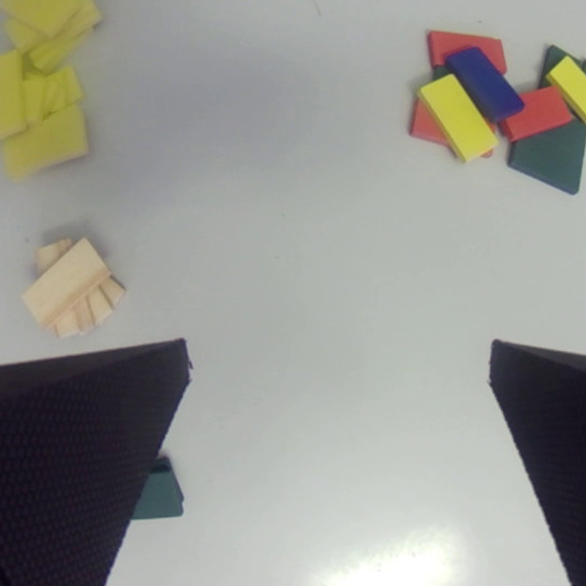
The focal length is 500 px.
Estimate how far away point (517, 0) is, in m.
0.270
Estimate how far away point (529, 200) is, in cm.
24.2
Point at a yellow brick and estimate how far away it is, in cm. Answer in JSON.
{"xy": [468, 131], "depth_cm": 23.1}
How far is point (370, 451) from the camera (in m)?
0.206
